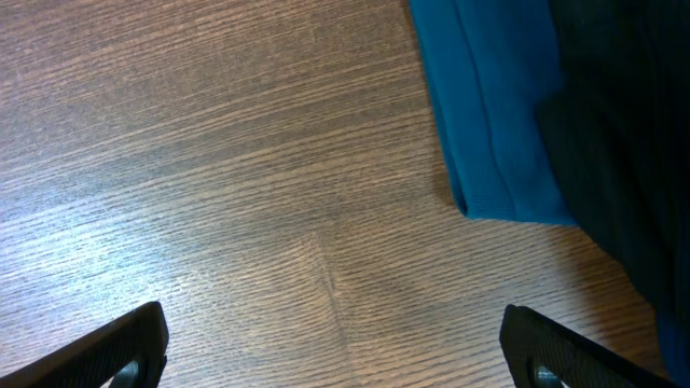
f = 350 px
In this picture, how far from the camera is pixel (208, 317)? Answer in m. 0.165m.
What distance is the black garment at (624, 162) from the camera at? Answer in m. 0.135m.
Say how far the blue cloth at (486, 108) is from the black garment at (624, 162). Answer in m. 0.056m.
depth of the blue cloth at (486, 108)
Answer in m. 0.156m.
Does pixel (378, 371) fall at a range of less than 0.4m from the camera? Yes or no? Yes.
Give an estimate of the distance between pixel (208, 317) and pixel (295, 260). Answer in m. 0.050m.
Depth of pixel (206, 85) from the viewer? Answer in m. 0.168m.
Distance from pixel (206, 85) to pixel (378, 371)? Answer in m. 0.159m.
